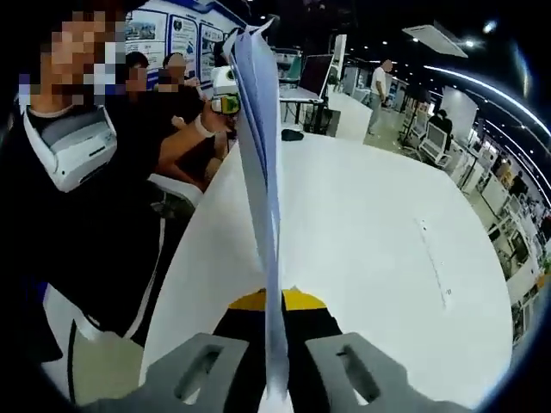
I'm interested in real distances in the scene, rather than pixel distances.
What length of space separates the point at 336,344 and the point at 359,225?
1.280 feet

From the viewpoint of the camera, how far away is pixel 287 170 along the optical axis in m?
0.489

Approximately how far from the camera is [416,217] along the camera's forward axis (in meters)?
0.431

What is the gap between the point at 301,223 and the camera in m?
0.396

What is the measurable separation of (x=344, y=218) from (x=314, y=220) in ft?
0.252

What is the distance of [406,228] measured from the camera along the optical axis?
0.407 m

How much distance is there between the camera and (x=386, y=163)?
56.1 cm

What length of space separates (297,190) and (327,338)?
0.404m

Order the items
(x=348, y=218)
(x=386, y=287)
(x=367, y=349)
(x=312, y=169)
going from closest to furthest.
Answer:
(x=367, y=349) < (x=386, y=287) < (x=348, y=218) < (x=312, y=169)

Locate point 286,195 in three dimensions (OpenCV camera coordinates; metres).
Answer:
(0.023, -0.031, 0.437)

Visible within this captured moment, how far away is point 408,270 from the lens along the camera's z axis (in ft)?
1.105

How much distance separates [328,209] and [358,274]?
168mm

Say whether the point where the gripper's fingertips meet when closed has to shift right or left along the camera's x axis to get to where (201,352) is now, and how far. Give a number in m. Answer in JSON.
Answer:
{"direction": "left", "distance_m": 0.039}

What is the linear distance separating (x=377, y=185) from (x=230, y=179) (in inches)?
16.94

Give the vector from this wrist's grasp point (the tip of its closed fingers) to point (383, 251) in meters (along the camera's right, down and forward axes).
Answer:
(0.241, 0.046, 0.237)

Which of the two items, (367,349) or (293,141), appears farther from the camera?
(293,141)

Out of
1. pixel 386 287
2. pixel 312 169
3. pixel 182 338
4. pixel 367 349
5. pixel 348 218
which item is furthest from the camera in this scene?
pixel 312 169

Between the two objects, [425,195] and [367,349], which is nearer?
[367,349]

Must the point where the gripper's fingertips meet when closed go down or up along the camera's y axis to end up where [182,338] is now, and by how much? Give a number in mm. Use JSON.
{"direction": "down", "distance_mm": 182}

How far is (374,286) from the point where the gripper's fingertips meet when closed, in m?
0.294

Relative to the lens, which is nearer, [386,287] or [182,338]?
[182,338]

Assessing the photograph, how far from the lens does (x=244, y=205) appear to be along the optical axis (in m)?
0.412

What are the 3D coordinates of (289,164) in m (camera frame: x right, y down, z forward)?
(0.037, -0.125, 0.503)

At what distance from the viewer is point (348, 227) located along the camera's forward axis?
39.7 cm

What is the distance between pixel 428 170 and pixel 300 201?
0.665 m

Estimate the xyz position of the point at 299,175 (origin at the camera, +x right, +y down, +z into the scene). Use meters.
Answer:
(0.061, -0.088, 0.479)

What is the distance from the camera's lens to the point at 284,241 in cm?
36.9
